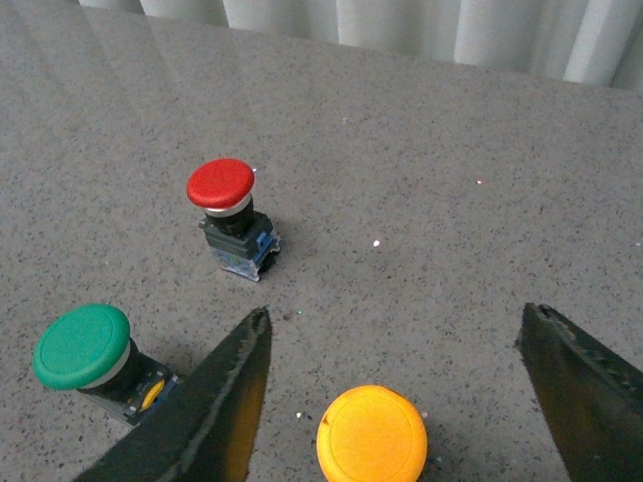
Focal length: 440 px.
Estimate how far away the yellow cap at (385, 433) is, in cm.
15.2
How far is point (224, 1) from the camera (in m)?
0.54
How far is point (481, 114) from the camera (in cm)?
39.8
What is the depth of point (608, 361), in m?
0.08
